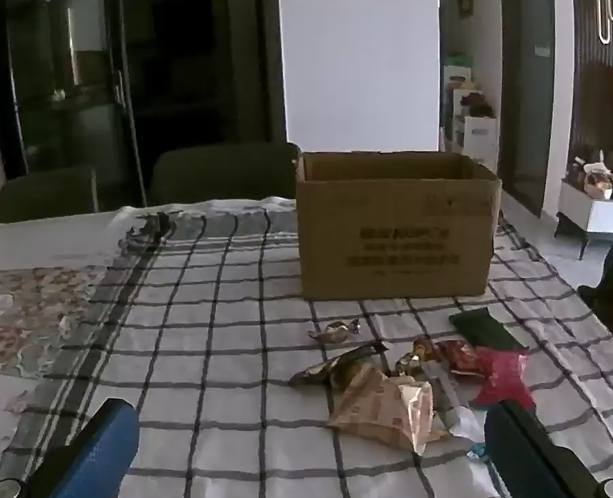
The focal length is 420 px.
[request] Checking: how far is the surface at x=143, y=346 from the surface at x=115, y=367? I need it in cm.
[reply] Looks like 4.3 cm.
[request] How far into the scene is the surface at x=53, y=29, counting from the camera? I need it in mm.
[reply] Around 1478 mm.
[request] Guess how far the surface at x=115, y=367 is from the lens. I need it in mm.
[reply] Around 400 mm.
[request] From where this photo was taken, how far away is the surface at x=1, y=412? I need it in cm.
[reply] 32.5 cm, roughly.
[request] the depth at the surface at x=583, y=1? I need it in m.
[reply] That's 1.799 m.
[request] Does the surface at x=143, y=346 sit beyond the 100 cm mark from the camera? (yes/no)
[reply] No.
